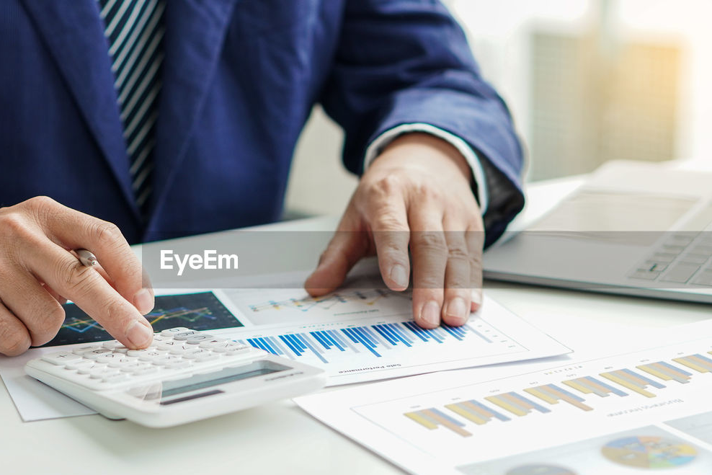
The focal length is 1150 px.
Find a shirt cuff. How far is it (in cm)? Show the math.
Pixel: (444, 135)
Edge pixels: (383, 132), (484, 174)
Apparent span = √((484 − 383)² + (174 − 132)²) = 109 px
Actual span ≈ 6.9 cm
Depth = focal length × actual span / apparent span = 1150 × 6.9 / 109 = 72.8 cm
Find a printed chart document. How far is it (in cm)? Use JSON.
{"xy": [303, 335], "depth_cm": 55.5}
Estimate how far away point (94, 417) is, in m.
0.474
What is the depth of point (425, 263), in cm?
60.0
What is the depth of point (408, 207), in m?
0.642
